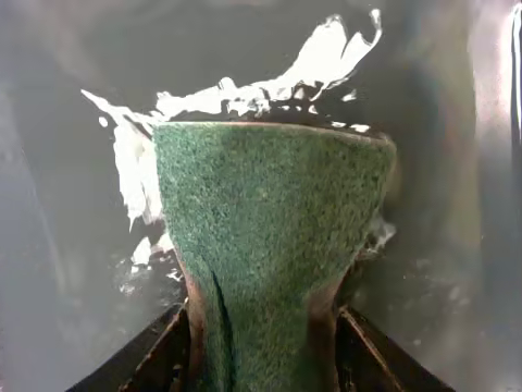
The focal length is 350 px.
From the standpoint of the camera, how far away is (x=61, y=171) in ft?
0.348

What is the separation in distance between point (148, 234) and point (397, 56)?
0.086m

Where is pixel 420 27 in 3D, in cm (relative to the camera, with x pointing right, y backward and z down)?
(4.2, -9.3, -4.5)

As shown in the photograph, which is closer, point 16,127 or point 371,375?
point 371,375

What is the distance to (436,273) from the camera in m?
0.099

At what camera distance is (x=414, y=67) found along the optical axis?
94 millimetres

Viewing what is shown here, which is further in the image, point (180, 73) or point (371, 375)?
point (180, 73)

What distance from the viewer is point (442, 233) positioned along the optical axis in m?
0.097

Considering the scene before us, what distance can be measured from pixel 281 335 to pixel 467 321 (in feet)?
0.191

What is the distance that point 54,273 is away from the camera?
0.360ft

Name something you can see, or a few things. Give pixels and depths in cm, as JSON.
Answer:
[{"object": "green scouring sponge", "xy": [264, 228], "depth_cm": 7.7}]

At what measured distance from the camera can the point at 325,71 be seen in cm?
9.6

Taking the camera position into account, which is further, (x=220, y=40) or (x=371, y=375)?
(x=220, y=40)

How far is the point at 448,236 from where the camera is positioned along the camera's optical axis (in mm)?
97

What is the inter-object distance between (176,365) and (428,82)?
0.096 metres

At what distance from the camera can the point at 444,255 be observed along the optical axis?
0.098 m

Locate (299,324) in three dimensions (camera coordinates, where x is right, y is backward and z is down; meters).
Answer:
(0.009, -0.079, 0.029)

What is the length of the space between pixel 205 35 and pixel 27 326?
10.6 centimetres
